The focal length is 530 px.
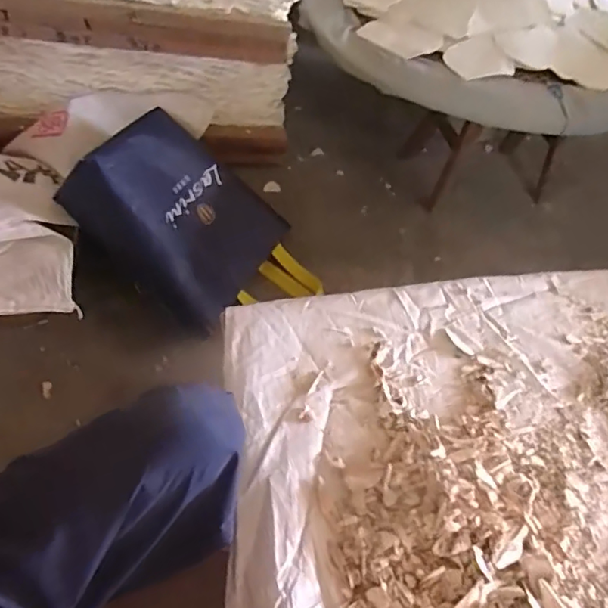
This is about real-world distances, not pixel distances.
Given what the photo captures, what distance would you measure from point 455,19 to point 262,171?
0.51 metres

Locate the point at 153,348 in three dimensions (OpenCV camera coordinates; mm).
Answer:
(-263, 77, 930)

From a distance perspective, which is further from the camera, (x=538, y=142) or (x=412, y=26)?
(x=538, y=142)

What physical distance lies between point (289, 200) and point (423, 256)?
12.60 inches

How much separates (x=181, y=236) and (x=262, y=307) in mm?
320

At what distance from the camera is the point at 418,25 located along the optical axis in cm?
110.9

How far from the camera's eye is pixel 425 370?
640mm

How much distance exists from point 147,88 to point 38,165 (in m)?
0.28

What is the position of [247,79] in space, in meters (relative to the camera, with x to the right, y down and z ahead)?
(-0.119, -0.475, 1.128)

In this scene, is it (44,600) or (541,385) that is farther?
(541,385)

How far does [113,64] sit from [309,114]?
0.56 m

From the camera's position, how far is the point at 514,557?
50.4 centimetres

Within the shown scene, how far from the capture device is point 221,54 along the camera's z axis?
41.97 inches

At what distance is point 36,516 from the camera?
40.5cm

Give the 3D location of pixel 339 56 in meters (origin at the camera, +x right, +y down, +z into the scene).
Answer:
(0.076, -0.525, 1.127)

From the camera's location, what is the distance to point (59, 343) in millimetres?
922

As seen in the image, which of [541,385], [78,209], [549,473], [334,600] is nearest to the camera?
[334,600]

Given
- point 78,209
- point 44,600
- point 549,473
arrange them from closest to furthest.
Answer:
1. point 44,600
2. point 549,473
3. point 78,209

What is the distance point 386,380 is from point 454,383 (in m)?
0.08

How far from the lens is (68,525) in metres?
0.40

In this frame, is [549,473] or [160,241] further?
[160,241]

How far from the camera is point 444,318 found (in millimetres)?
691

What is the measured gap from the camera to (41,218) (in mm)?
864
